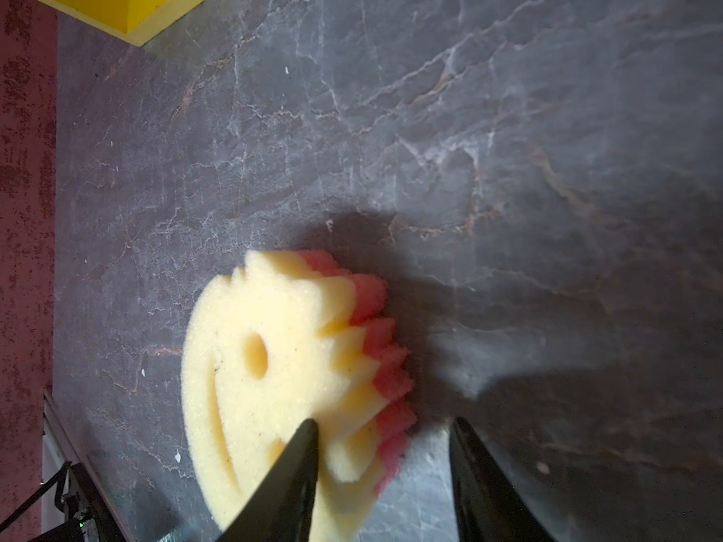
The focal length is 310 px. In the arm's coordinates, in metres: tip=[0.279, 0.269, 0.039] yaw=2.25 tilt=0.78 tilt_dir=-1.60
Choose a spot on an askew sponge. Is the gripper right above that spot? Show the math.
Askew sponge: pixel (292, 352)
Spot straight below the gripper: (375, 437)
Gap right in the picture ~ -0.023 m
Gap up in the picture ~ 0.024 m
Picture right, in the arm's axes = (cos(yaw), sin(yaw)) = (cos(2.25), sin(2.25)) = (-0.628, 0.778)
Picture up, in the arm's axes = (-sin(yaw), cos(yaw)) = (-0.778, -0.628)
Move = gap right * picture right + gap up * picture up = -0.023 * (-0.628, 0.778) + 0.024 * (-0.778, -0.628) = (-0.004, -0.033) m
Target = tip + move = (0.279, 0.269) + (-0.004, -0.033) = (0.275, 0.236) m
Distance to move = sqrt((-0.004)**2 + (-0.033)**2) = 0.033 m
Lined up (within 0.02 m)? 0.033 >= 0.02, so no
